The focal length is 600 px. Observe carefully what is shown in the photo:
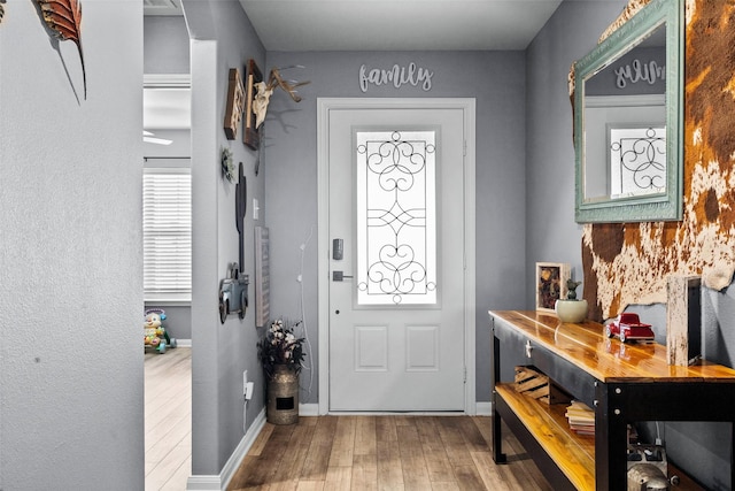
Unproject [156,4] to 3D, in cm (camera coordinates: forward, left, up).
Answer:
(357, 126, 144)

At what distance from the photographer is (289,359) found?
3904mm

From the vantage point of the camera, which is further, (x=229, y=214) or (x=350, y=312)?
(x=350, y=312)

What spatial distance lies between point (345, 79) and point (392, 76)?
0.33 meters

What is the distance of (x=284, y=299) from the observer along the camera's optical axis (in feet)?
13.9

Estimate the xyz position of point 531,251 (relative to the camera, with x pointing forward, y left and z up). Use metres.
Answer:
(4.09, -1.12, -0.04)

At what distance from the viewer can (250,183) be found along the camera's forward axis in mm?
3719

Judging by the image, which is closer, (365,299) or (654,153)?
(654,153)

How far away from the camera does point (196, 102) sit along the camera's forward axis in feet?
9.47

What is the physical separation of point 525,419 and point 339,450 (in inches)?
49.7

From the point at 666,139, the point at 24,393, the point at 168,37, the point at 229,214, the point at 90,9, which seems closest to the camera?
the point at 24,393

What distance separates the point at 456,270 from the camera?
423 centimetres

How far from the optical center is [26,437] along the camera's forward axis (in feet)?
4.00

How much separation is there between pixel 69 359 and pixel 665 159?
6.65 feet

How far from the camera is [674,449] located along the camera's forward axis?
214cm

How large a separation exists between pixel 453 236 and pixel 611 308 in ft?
5.36

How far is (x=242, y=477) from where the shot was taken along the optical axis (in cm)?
309

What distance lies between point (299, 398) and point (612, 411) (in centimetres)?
286

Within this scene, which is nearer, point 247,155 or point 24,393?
point 24,393

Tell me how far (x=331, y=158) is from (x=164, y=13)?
139 centimetres

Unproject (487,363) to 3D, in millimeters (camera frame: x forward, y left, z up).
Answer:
(4234, -849, -837)

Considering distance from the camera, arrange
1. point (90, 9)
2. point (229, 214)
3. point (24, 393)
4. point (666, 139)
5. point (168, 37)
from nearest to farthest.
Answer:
point (24, 393) → point (90, 9) → point (666, 139) → point (229, 214) → point (168, 37)

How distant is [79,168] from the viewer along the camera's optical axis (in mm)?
1443
